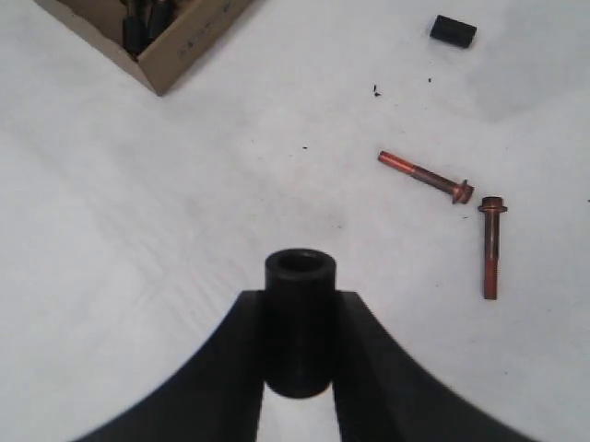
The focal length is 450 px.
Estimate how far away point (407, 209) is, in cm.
34.4
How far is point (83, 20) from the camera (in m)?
0.335
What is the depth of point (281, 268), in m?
0.107
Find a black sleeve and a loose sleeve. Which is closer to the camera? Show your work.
Black sleeve: at (301, 345), depth ≈ 10.6 cm
Loose sleeve: at (452, 30), depth ≈ 37.1 cm
Depths: 10.6 < 37.1
Answer: black sleeve
